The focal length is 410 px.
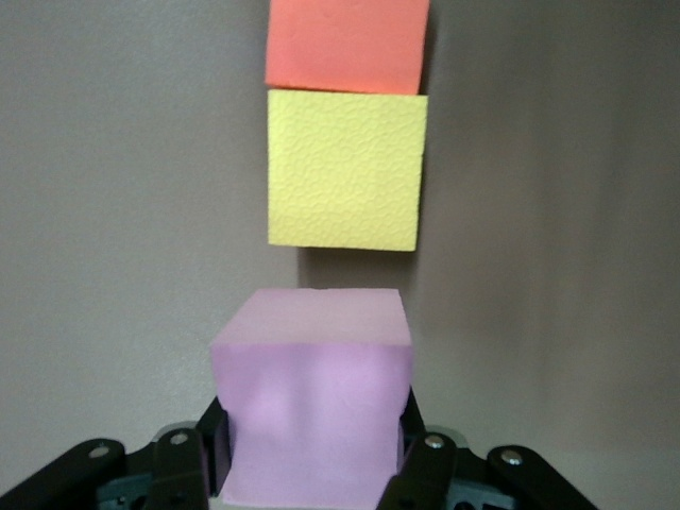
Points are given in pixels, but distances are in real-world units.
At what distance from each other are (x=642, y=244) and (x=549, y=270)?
0.194ft

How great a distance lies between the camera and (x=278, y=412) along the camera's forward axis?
0.13 metres

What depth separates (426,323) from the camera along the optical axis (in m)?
0.25

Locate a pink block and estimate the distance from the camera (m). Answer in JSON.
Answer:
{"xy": [312, 397], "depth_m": 0.126}

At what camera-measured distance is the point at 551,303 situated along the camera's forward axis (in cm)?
25.5

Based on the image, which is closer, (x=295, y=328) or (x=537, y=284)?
(x=295, y=328)

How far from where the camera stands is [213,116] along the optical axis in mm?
209

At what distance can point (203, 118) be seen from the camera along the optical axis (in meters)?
0.21

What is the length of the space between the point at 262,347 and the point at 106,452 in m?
0.05

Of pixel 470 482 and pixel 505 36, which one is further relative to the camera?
pixel 505 36

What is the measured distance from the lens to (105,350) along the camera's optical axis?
9.38 inches

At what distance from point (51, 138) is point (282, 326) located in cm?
16.5

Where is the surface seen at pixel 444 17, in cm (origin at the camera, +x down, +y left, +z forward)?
(-12.2, -5.1, 20.6)

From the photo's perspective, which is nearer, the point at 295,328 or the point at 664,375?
the point at 295,328

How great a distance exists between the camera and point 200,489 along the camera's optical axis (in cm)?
8.7

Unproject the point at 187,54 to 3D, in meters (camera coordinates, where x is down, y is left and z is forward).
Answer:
(-0.101, 0.077, 0.201)

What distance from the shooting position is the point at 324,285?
240mm

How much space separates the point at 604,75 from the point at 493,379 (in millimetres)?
188

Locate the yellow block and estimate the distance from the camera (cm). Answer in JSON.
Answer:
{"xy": [346, 170], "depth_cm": 16.1}
